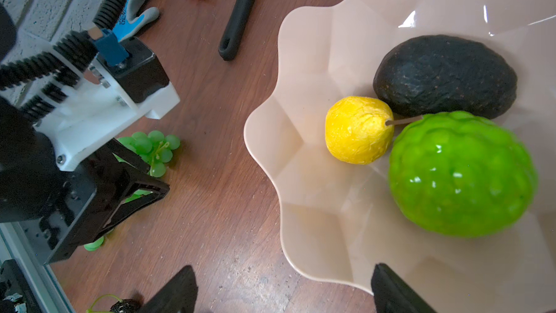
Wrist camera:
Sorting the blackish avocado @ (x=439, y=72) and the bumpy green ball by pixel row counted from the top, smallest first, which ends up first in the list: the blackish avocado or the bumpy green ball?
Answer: the blackish avocado
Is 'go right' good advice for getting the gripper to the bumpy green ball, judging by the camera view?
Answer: yes
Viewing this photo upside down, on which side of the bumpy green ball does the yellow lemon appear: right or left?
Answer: right
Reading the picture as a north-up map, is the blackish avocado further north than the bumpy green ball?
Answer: yes
